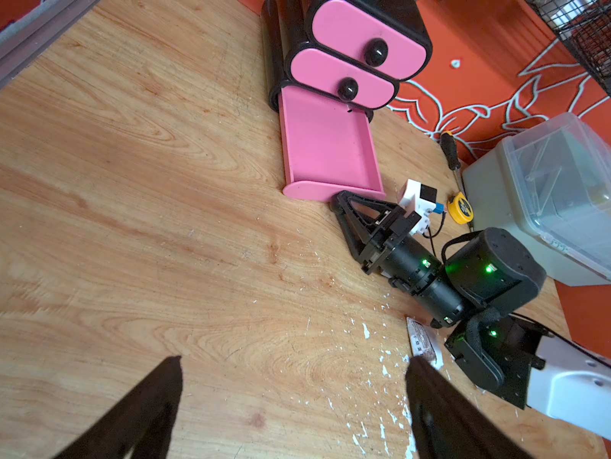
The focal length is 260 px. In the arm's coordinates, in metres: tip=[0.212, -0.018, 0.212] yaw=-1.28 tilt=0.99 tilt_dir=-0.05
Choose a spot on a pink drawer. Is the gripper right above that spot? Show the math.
Pink drawer: pixel (319, 70)
Going straight down, the gripper lands at: (199, 358)
Gap right in the image ≈ 0.099 m
Gap up in the image ≈ 0.344 m
Image right, in the arm's axes = (cos(yaw), sin(yaw)) = (cos(-1.28), sin(-1.28)) = (0.287, -0.958)
Image up, in the arm's axes = (-sin(yaw), cos(yaw)) = (0.958, 0.287)
Move = gap right · image right + gap up · image up = 0.099 · (0.287, -0.958) + 0.344 · (0.958, 0.287) = (0.358, 0.004) m
New position = tip + move = (0.212, -0.018) + (0.358, 0.004) = (0.570, -0.014) m
Length of the move = √(0.358² + 0.004²) = 0.358 m
Lined up (within 0.02 m)? 0.358 ≥ 0.02, so no
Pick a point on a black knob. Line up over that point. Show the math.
Black knob: pixel (377, 50)
Going straight down, the gripper lands at: (199, 358)
Gap right in the image ≈ 0.147 m
Gap up in the image ≈ 0.335 m
Image right, in the arm's axes = (cos(yaw), sin(yaw)) = (cos(-1.28), sin(-1.28)) = (0.287, -0.958)
Image up, in the arm's axes = (-sin(yaw), cos(yaw)) = (0.958, 0.287)
Move = gap right · image right + gap up · image up = 0.147 · (0.287, -0.958) + 0.335 · (0.958, 0.287) = (0.363, -0.045) m
New position = tip + move = (0.212, -0.018) + (0.363, -0.045) = (0.575, -0.063) m
Length of the move = √(0.363² + (-0.045)²) = 0.366 m
Lined up before the move (within 0.02 m)? 0.366 ≥ 0.02, so no
